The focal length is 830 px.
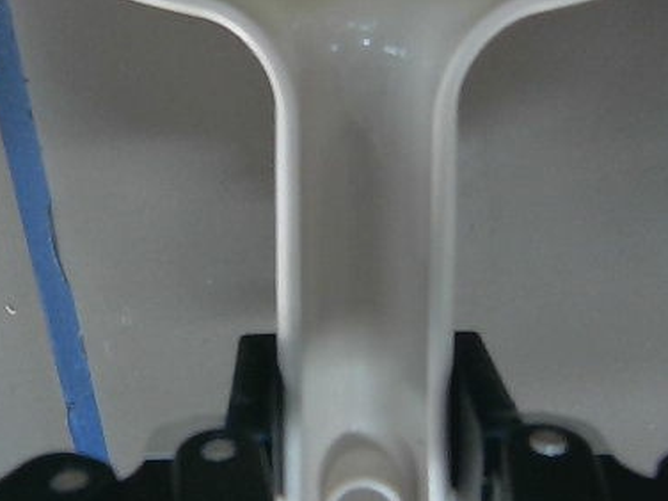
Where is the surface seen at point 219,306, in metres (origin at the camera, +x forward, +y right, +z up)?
(0.248, -0.034, -0.017)

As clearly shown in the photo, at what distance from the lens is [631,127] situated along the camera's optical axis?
0.23m

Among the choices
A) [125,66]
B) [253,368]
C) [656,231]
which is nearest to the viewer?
[253,368]

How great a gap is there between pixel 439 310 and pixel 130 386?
14.1 centimetres

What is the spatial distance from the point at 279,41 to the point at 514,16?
41mm

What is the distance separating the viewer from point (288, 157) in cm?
14.9

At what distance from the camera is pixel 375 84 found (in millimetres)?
152

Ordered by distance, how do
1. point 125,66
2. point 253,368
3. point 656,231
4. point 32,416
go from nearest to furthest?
point 253,368
point 125,66
point 656,231
point 32,416

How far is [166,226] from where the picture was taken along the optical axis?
0.779 ft

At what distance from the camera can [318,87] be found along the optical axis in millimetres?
152

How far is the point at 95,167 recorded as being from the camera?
23.0 cm

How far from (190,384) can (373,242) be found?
12.4 cm

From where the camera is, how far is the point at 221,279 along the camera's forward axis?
24.5 centimetres

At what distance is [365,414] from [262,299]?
0.09 m

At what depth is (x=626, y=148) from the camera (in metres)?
0.23

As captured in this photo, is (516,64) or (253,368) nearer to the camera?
(253,368)

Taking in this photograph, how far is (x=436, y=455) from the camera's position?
0.15 metres

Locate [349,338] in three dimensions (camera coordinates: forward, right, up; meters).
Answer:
(0.158, 0.003, -0.016)

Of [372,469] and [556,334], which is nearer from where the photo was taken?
[372,469]

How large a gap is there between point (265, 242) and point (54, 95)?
7.1cm

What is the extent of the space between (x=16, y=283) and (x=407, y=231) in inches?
5.60

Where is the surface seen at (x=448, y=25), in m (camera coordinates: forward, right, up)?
(0.145, 0.020, 0.039)

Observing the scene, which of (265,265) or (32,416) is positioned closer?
(265,265)
